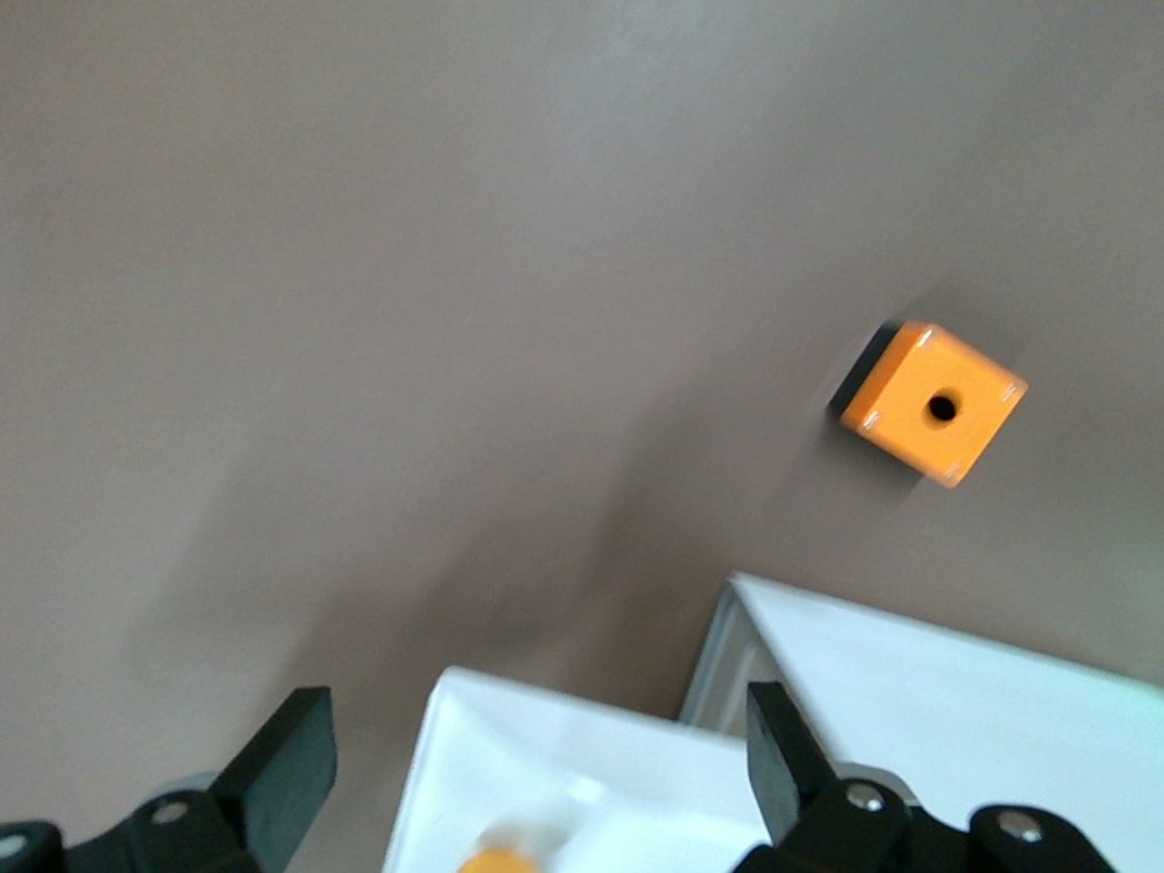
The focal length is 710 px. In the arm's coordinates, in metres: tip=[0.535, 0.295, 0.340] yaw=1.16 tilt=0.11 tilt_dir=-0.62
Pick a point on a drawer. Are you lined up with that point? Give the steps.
Drawer: pixel (546, 784)
Spot straight below the gripper: (577, 415)
Error right in the image ≈ -0.009 m
Error up in the image ≈ -0.120 m
Image right, in the arm's axes = (cos(yaw), sin(yaw)) = (cos(1.16), sin(1.16)) = (0.399, 0.917)
Image up, in the arm's axes = (-sin(yaw), cos(yaw)) = (-0.917, 0.399)
Move = error right × image right + error up × image up = -0.009 × (0.399, 0.917) + (-0.120) × (-0.917, 0.399) = (0.106, -0.056) m
Target = tip + move = (0.535, 0.295) + (0.106, -0.056) = (0.641, 0.239) m
Distance to move = √(0.106² + (-0.056)²) = 0.120 m
Lined up (within 0.02 m)? 0.120 ≥ 0.02, so no
